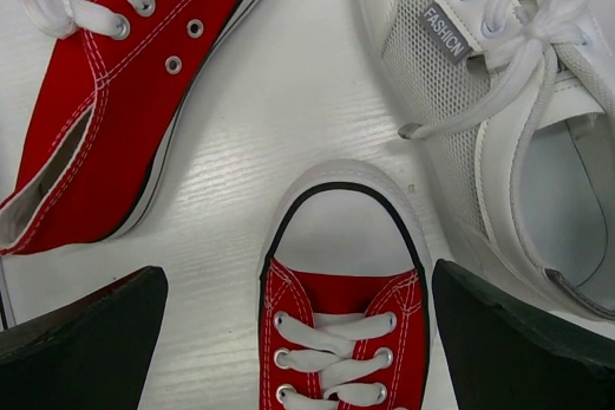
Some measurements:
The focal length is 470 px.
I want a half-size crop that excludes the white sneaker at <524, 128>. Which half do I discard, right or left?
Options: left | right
right
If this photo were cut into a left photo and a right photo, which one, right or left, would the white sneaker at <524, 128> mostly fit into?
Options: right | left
right
